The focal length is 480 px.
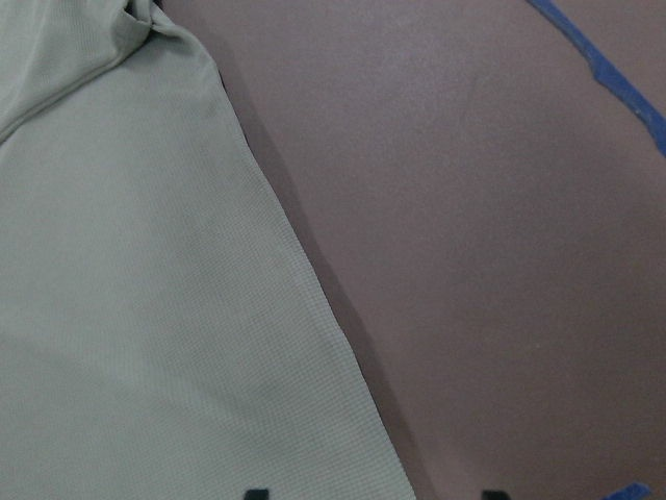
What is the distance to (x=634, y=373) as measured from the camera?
18.1 cm

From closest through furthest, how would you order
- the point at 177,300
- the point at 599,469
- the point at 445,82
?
the point at 599,469
the point at 445,82
the point at 177,300

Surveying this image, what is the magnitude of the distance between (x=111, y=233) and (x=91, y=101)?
0.105m

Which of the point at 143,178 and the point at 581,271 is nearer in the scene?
the point at 581,271

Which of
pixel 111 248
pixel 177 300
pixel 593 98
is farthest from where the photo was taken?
pixel 111 248

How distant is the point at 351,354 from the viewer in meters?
0.217

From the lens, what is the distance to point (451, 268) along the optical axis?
21.5 cm

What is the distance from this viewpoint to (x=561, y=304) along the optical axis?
196mm

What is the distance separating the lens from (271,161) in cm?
26.4

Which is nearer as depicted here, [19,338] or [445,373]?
[445,373]

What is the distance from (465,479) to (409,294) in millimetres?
78

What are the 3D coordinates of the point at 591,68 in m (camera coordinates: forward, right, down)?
(0.216, 0.116, -0.081)

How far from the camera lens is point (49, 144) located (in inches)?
12.97

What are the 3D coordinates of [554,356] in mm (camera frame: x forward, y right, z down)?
(192, 88, 43)

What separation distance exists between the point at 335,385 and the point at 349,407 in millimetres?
11

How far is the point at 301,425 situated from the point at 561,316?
0.400 feet

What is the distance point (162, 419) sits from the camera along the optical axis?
0.245 meters

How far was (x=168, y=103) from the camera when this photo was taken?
0.303m

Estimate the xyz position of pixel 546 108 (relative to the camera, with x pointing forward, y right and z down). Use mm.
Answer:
(218, 96, -63)

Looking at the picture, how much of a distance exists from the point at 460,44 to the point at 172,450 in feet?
0.815

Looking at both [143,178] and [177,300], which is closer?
[177,300]

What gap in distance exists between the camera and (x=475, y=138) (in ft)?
0.744

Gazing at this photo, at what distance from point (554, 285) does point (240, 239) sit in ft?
0.505
